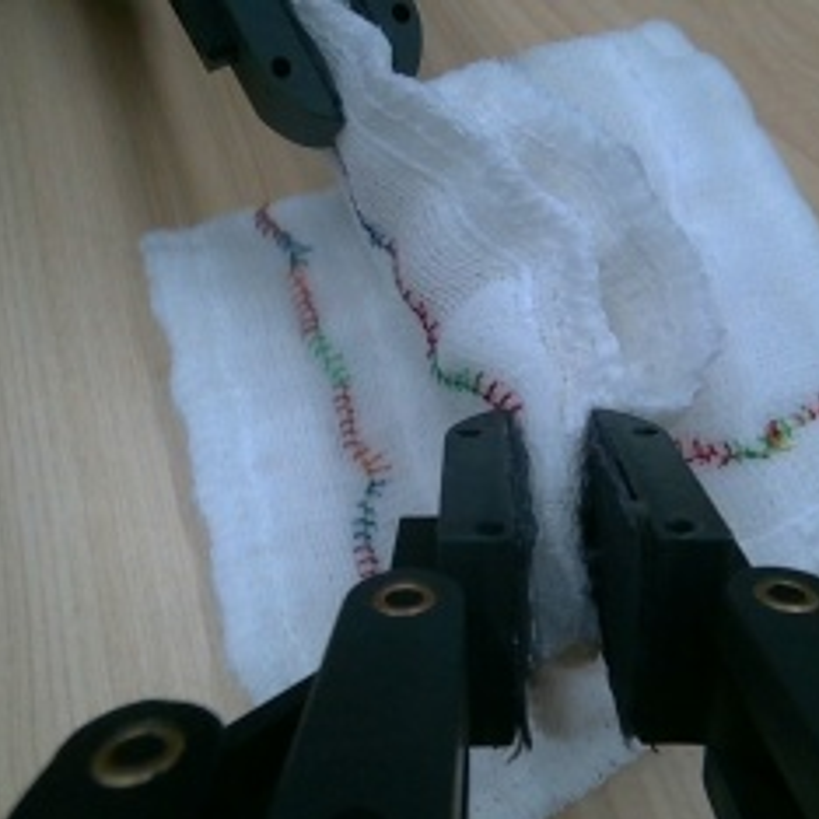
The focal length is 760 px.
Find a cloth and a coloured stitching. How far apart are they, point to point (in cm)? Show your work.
Cloth: pixel (554, 260), depth ≈ 11.0 cm
Coloured stitching: pixel (369, 460), depth ≈ 15.3 cm
Difference in the image plane ≈ 4.6 cm
Depth difference = 15.3 - 11.0 = 4.3 cm
Distance = √(difference in the image plane² + depth difference²) = √(4.6² + 4.3²) = 6.3 cm
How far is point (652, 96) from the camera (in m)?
0.16
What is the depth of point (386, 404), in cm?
15.8
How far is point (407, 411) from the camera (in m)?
0.16
